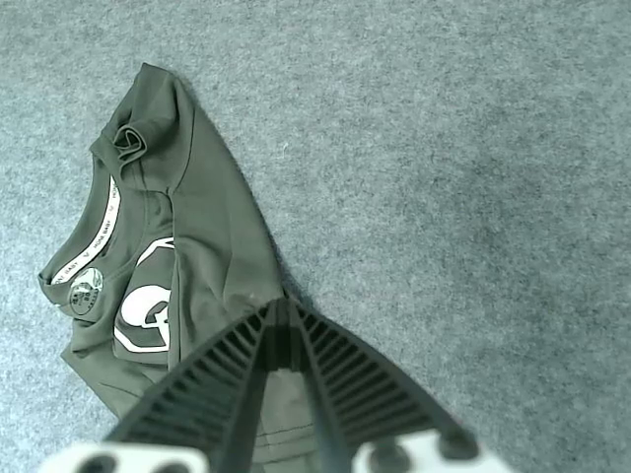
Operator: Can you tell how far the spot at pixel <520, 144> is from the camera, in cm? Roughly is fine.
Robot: From where the picture was taken, the spot at pixel <520, 144> is about 32 cm away.
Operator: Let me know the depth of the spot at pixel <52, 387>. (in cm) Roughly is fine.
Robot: Seen from the camera, the spot at pixel <52, 387> lies at a depth of 34 cm.
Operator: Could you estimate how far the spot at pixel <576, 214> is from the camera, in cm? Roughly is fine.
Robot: The depth of the spot at pixel <576, 214> is 30 cm.
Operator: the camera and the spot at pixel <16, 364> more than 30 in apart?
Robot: no
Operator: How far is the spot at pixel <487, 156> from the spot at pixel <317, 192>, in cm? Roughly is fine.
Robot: Measured point to point, the spot at pixel <487, 156> and the spot at pixel <317, 192> are 13 cm apart.
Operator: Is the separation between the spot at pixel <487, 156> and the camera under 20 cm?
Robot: no
